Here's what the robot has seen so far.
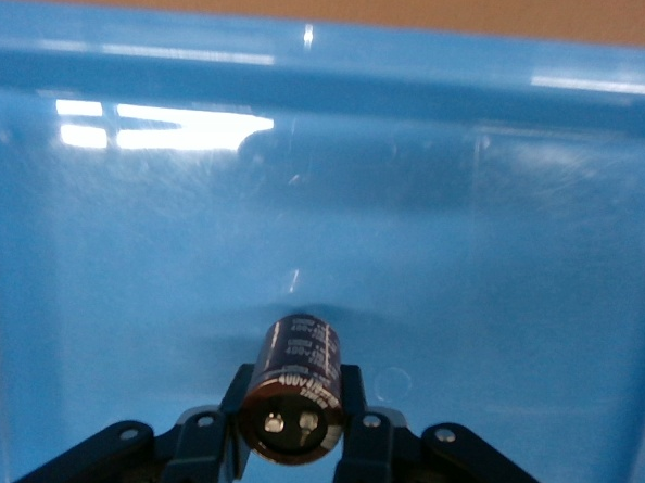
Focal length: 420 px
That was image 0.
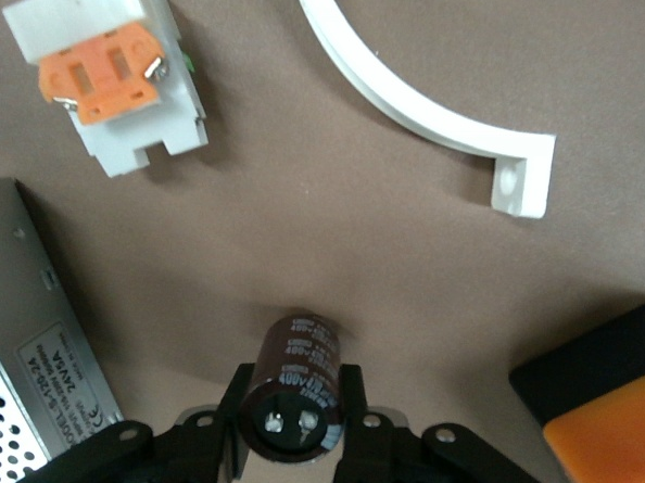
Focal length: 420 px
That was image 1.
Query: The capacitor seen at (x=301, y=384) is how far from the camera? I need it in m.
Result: Roughly 0.119 meters.
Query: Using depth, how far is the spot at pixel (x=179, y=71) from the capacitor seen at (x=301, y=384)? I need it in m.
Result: Roughly 0.095 meters.
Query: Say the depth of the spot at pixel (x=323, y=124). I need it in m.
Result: Roughly 0.142 meters.
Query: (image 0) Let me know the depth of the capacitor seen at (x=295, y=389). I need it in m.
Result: Roughly 0.118 meters.
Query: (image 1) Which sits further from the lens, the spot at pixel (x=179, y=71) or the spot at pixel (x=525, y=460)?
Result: The spot at pixel (x=525, y=460).
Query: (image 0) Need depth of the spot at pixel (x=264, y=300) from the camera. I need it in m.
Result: Roughly 0.171 meters.
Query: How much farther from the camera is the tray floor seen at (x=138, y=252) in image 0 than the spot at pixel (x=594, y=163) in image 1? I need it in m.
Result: 0.022 meters.
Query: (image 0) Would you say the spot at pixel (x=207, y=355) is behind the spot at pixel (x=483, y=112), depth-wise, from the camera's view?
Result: Yes.
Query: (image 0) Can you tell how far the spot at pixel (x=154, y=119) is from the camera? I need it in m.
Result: Roughly 0.156 meters.
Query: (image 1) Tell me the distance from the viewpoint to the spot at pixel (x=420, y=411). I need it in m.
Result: Roughly 0.171 meters.
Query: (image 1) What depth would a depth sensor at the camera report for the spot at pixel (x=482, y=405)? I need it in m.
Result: Roughly 0.170 meters.
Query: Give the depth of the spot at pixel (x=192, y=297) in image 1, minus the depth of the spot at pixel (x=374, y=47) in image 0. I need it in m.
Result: 0.025 meters.
